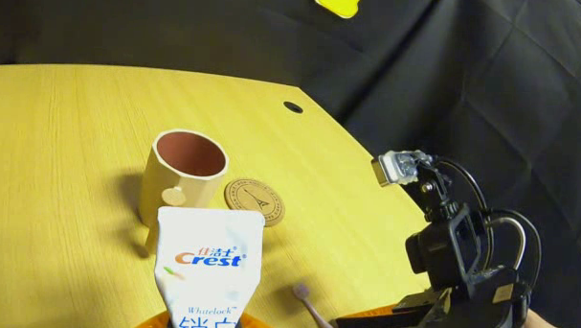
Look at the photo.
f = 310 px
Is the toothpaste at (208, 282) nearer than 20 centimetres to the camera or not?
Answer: yes
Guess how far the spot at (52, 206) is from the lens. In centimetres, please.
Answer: 24.9 centimetres
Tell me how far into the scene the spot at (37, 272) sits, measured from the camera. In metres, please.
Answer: 0.190 metres
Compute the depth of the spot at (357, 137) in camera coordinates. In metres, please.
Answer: 1.072 metres
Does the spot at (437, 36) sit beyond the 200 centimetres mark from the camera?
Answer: no
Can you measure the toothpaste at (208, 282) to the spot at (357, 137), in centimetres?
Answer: 101.4 centimetres
